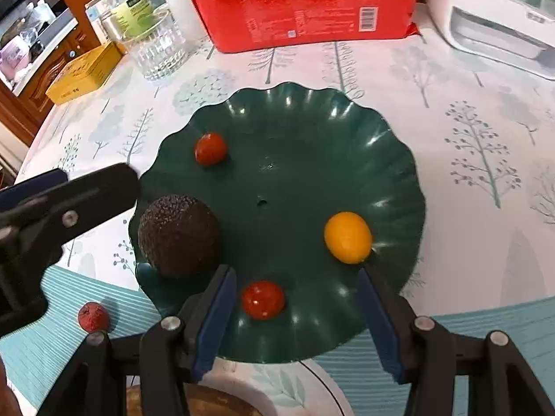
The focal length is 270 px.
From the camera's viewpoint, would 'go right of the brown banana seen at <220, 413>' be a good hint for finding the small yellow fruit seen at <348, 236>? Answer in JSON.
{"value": "yes"}
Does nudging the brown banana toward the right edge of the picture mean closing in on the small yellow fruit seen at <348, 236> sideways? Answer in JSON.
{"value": "yes"}
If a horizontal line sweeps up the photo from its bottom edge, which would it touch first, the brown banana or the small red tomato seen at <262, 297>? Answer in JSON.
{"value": "the brown banana"}
